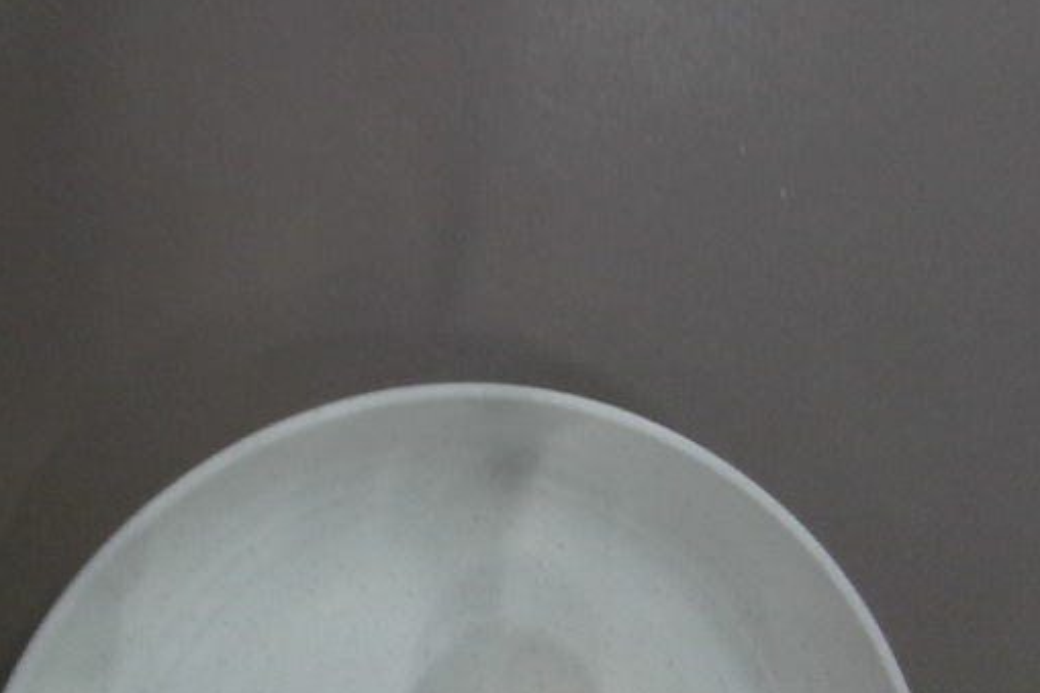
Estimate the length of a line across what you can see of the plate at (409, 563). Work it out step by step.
Actual span ≈ 16.4 cm
Edge pixels: (54, 609), (865, 609)
Span in the image = 865 − 54 = 811 px
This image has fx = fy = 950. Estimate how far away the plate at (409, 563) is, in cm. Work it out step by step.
Depth = focal length × actual span / span in the image = 950 × 16.4 / 811 = 19.2 cm
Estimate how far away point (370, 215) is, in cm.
22.4
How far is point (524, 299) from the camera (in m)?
0.227
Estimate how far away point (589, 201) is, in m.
0.232
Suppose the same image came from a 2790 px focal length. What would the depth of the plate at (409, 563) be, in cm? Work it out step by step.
Depth = focal length × actual span / span in the image = 2790 × 16.4 / 811 = 56.4 cm
